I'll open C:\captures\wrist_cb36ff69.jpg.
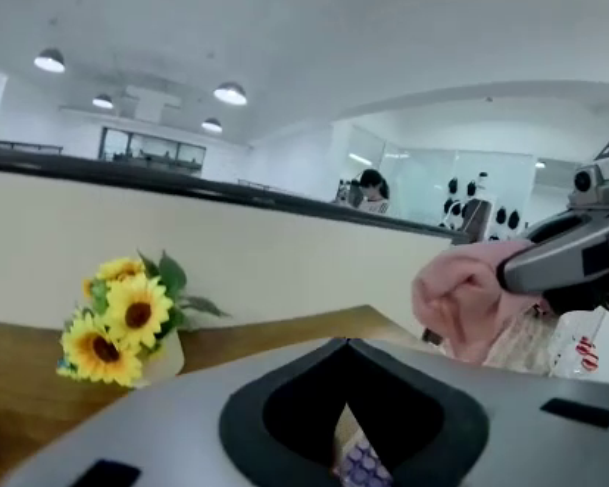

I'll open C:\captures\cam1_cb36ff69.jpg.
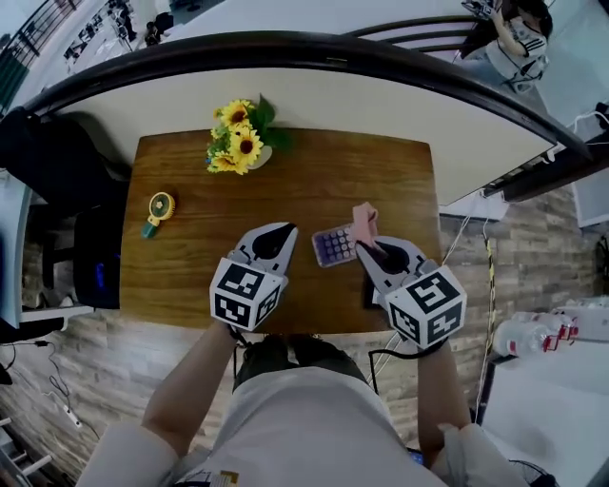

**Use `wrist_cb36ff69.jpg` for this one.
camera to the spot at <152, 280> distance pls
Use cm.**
29.1 centimetres

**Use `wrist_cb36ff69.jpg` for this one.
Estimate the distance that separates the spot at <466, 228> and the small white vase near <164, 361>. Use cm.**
171.4 centimetres

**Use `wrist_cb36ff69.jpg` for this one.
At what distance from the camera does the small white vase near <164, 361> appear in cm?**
28.8 centimetres

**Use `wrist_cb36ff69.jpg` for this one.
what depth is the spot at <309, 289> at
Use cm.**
56.1 centimetres

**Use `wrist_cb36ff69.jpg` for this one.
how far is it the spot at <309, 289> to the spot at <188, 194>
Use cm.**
34.8 centimetres

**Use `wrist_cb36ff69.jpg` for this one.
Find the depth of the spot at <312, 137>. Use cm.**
366.6 centimetres

